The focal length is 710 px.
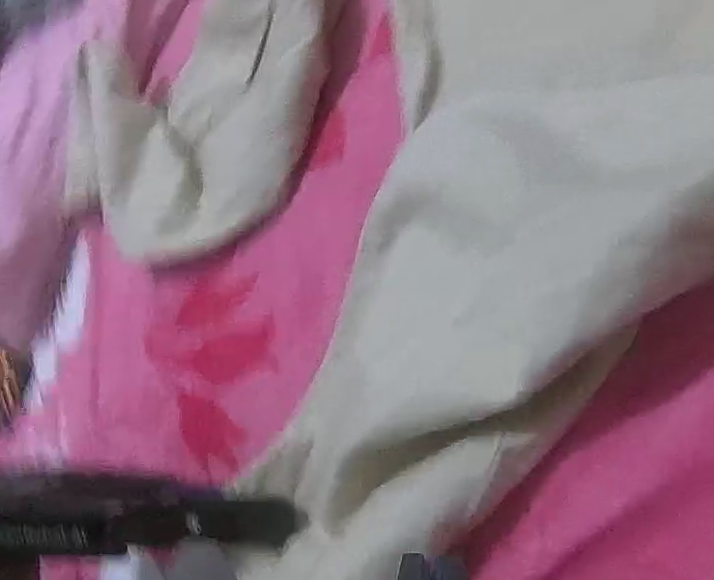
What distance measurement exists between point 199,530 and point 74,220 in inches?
17.68

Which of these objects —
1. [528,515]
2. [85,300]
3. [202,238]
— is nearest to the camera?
[528,515]

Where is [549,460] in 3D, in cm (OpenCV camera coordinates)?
(6.2, 5.4, 22.0)

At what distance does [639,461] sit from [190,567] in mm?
260

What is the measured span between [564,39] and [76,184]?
1.461 feet

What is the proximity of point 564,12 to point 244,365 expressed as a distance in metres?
0.23

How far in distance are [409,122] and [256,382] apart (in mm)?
147

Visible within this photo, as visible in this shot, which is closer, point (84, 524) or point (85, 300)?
point (84, 524)

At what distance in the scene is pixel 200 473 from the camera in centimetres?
37.1

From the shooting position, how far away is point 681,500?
18.4 centimetres

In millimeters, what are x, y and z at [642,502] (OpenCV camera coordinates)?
(83, 61, 191)

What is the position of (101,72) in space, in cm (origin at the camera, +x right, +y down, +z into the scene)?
(-22.5, -19.5, 58.2)

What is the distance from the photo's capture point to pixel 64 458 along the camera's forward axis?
20.14 inches

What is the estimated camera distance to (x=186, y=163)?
47.8 cm

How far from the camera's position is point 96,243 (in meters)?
0.57

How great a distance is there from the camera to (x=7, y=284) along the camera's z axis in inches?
23.82

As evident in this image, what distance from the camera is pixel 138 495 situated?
254mm

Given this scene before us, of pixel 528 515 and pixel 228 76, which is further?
pixel 228 76

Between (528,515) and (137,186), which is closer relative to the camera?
(528,515)

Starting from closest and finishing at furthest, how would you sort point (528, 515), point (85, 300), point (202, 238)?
point (528, 515)
point (202, 238)
point (85, 300)

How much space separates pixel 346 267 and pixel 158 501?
140 millimetres

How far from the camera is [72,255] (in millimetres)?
612

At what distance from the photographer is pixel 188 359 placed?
412 millimetres
